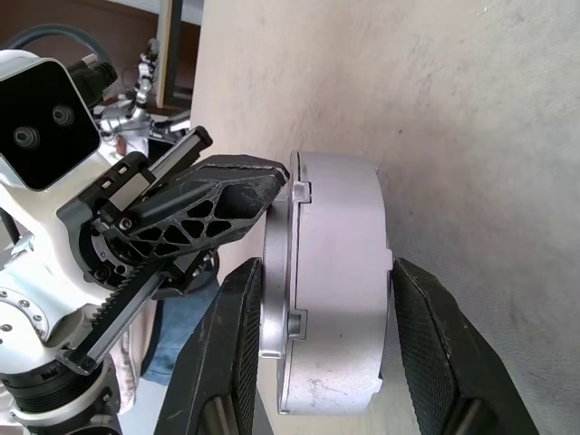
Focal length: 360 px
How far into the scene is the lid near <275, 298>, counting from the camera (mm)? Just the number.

97

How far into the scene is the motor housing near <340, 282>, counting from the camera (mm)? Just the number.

86

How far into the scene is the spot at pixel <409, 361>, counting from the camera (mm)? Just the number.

83

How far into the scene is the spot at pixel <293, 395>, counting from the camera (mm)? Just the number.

95

